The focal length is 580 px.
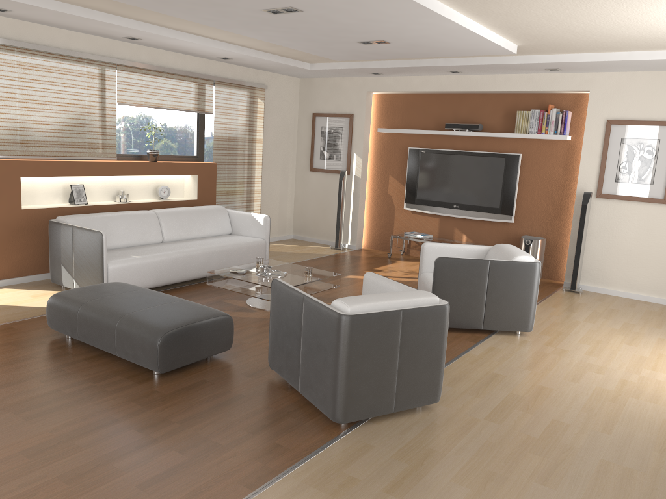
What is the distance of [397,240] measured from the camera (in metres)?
8.54

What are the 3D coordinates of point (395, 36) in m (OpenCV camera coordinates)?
(0.55, -1.90, 5.13)

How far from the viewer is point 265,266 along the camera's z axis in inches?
214

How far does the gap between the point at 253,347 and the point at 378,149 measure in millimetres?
4951

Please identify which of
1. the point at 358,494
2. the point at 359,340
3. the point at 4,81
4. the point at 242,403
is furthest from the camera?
the point at 4,81

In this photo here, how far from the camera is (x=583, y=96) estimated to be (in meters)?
6.87

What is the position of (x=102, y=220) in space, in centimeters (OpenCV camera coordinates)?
(-229, -29, 574)

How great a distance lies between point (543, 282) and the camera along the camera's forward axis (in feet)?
23.4

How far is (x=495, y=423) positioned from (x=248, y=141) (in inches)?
231

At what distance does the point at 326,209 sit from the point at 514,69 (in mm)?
3437

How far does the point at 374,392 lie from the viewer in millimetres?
3167

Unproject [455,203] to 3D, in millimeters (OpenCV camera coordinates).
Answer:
(1668, -624, 7847)

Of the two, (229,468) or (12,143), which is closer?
(229,468)

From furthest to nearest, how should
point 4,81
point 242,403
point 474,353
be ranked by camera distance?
point 4,81 → point 474,353 → point 242,403

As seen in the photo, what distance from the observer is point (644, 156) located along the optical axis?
6358 mm

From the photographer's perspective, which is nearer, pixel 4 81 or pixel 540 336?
pixel 540 336

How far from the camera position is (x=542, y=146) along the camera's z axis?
721 centimetres

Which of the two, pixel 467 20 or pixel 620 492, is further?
pixel 467 20

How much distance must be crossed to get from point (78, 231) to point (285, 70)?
401 cm

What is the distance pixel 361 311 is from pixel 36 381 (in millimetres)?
2066

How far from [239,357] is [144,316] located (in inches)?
28.5

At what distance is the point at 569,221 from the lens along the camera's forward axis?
7.13 meters

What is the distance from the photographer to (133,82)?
651 centimetres
